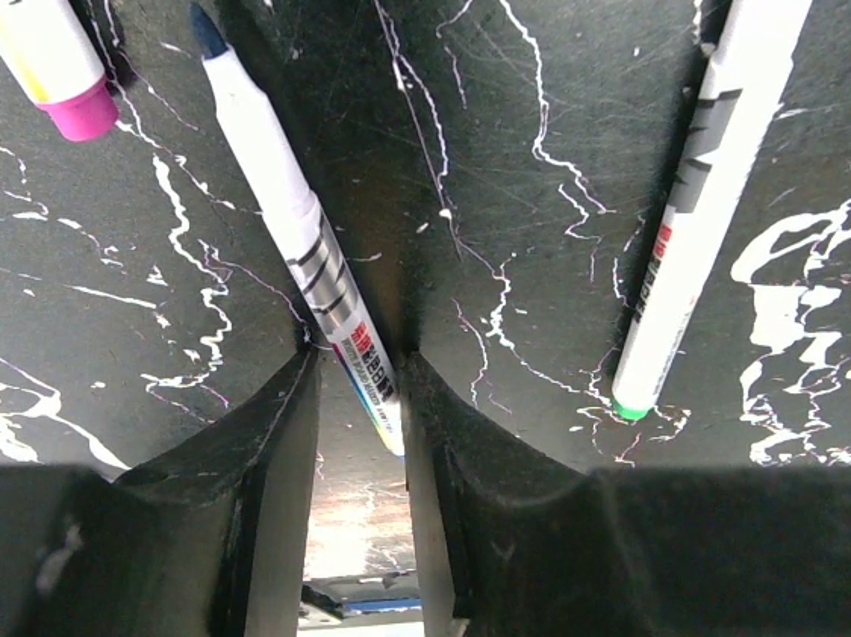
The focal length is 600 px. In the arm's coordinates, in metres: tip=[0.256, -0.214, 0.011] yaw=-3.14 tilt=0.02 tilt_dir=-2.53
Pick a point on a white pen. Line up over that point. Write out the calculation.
White pen: at (750, 65)
Spot straight below the gripper: (357, 353)
Gap right in the picture ~ 0.053 m
Gap up in the picture ~ 0.085 m
Picture right, in the arm's axes = (cos(yaw), sin(yaw)) = (cos(-3.14), sin(-3.14)) = (-1.000, -0.002)
Picture up, in the arm's axes = (-sin(yaw), cos(yaw)) = (0.002, -1.000)
Move = gap right * picture right + gap up * picture up = 0.053 * (-1.000, -0.002) + 0.085 * (0.002, -1.000) = (-0.053, -0.085) m
Target = tip + move = (0.256, -0.214) + (-0.053, -0.085) = (0.203, -0.299) m
Distance to move = sqrt((-0.053)**2 + (-0.085)**2) = 0.100 m
Lined up already (within 0.02 m)? 0.100 >= 0.02, so no
